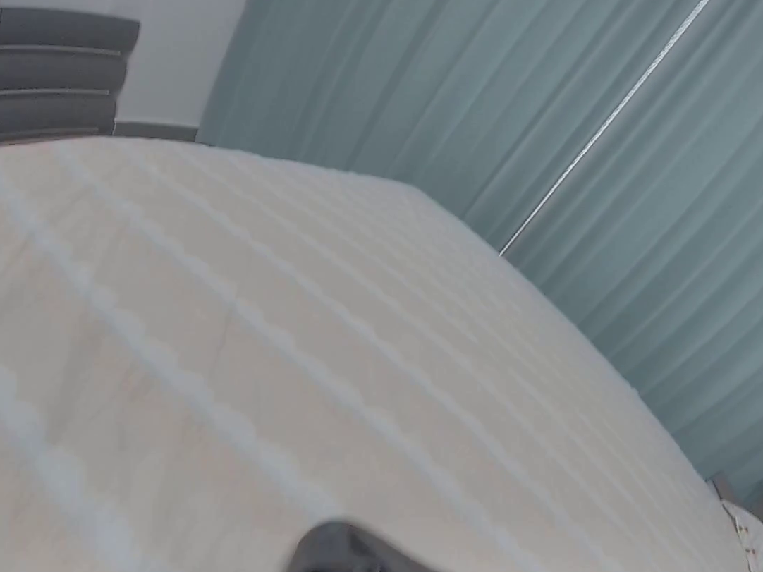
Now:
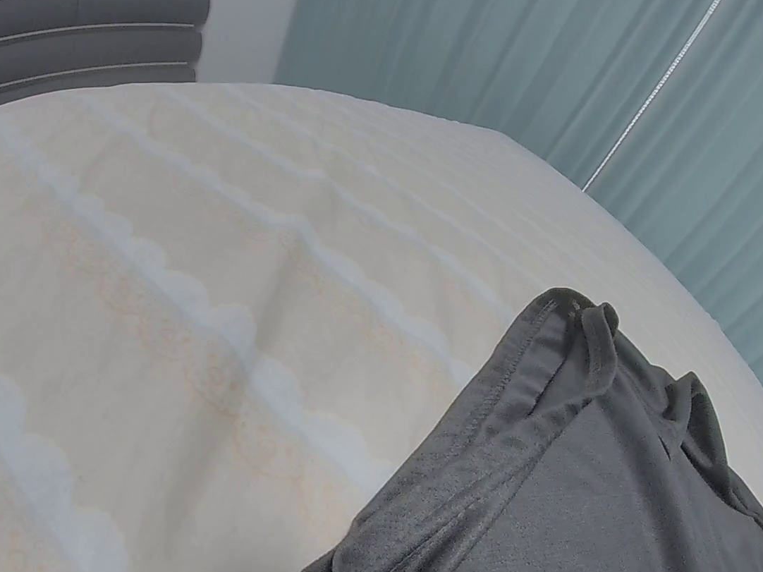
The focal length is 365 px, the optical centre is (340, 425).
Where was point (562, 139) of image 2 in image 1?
[482, 193]
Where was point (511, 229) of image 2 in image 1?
[297, 347]
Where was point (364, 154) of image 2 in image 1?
[88, 249]
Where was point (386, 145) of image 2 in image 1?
[155, 222]
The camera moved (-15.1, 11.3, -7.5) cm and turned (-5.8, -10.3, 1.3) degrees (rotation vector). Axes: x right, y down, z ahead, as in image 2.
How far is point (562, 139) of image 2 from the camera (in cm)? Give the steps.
In image 1: (482, 193)
Lens distortion: too large to triangulate
Depth by eye ≈ 101.5 cm
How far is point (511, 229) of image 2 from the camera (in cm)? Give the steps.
In image 1: (297, 347)
Lens distortion: too large to triangulate
Depth by eye ≈ 30.3 cm
